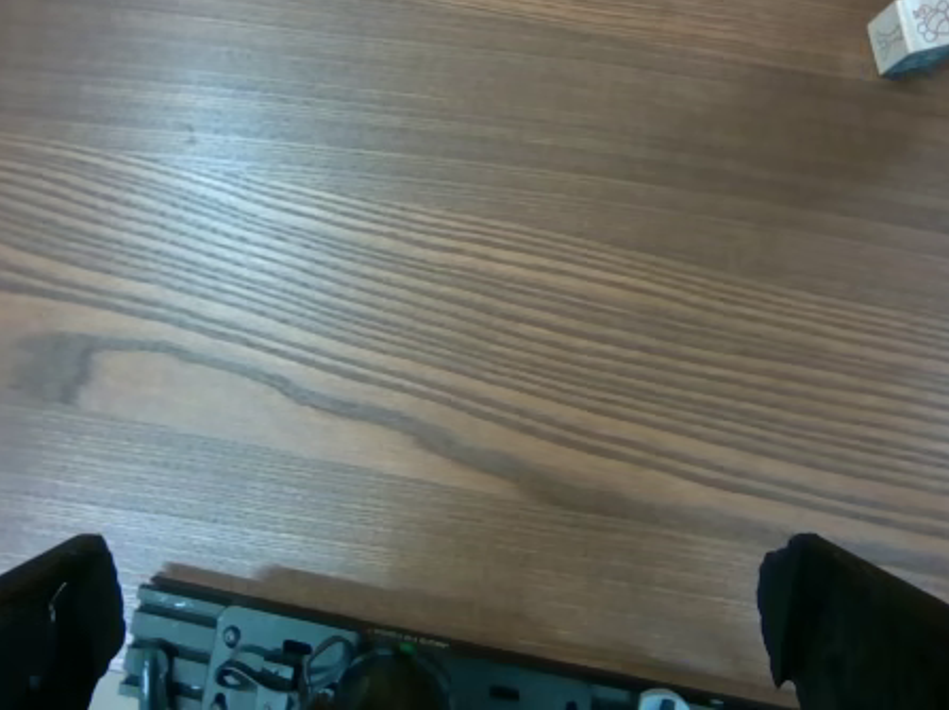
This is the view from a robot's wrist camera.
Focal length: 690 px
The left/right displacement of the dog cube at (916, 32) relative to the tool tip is 24.4 centimeters to the right.
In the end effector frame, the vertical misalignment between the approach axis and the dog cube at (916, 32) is 5.4 centimeters up.
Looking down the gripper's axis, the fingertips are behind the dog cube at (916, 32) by 32.2 centimeters.
